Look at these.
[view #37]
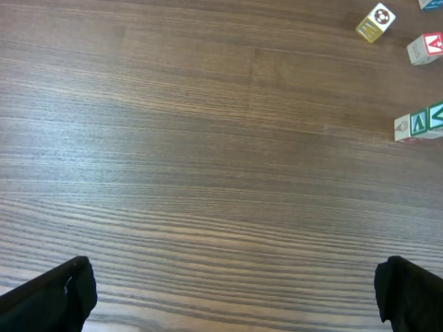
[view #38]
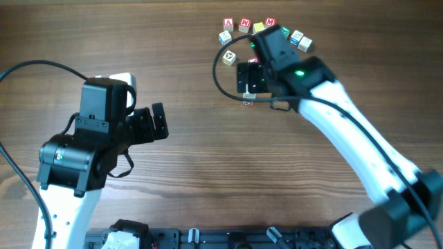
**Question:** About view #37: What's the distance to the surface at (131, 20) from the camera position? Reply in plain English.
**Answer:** Depth: 381 mm.

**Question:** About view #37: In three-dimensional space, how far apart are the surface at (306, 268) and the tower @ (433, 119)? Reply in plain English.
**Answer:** Around 224 mm.

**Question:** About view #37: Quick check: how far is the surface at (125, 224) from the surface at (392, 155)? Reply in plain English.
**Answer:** They're about 347 mm apart.

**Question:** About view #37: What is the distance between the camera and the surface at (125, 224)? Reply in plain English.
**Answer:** Around 348 mm.

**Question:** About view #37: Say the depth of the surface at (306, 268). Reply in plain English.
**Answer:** 356 mm from the camera.

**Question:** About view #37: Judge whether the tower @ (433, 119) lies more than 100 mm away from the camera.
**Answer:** yes

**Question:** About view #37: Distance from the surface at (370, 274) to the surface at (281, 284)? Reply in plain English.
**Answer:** It comes to 114 mm.

